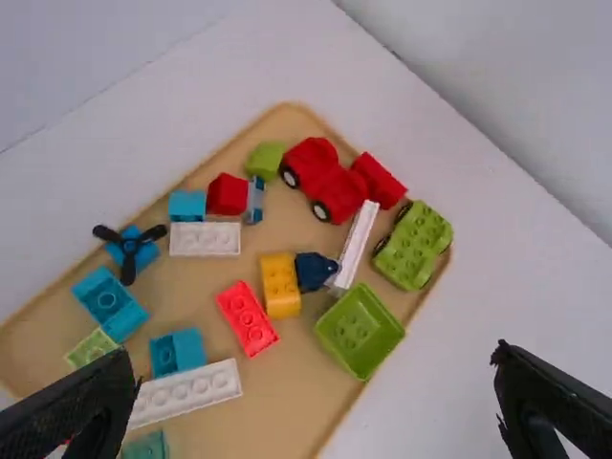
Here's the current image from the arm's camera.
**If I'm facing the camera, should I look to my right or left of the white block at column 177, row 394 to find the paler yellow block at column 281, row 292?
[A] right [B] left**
[B] left

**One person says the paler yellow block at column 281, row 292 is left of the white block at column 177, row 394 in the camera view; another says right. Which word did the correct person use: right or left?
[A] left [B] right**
[B] right

